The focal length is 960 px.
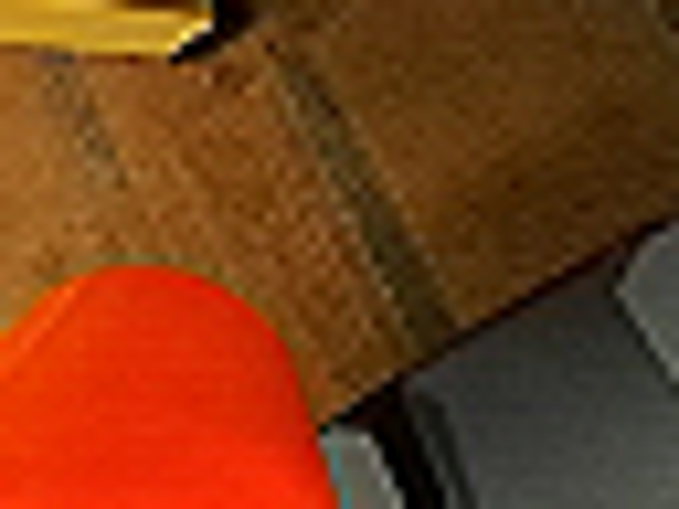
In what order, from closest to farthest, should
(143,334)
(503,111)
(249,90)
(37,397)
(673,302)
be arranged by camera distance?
1. (37,397)
2. (143,334)
3. (673,302)
4. (503,111)
5. (249,90)

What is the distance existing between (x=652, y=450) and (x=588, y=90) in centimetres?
36.4

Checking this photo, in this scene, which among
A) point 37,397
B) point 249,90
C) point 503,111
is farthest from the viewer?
point 249,90

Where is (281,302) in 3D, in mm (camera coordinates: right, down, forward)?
(-63, 50, 1019)

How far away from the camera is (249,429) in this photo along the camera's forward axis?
0.136 metres

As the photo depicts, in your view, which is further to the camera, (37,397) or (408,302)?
(408,302)

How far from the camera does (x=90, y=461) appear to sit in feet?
0.375

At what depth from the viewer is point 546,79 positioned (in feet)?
2.778

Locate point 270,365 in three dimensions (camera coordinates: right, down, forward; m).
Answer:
(-0.012, 0.019, 0.167)

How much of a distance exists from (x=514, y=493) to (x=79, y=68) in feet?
2.425

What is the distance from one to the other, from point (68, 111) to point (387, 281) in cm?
46.4

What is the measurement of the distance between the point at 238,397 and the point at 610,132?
2.402 feet

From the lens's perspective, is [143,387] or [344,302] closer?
[143,387]

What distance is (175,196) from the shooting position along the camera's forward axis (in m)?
1.070

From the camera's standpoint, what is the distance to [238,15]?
984mm

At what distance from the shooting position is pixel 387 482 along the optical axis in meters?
0.651

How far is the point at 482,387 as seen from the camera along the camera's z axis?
64.5cm

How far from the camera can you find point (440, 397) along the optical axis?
666 mm

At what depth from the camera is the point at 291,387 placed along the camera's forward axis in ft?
0.558

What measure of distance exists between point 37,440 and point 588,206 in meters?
0.768

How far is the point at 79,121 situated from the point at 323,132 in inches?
13.60

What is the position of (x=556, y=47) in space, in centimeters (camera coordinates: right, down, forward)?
(17.7, -17.3, 83.7)

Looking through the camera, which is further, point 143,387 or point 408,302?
point 408,302
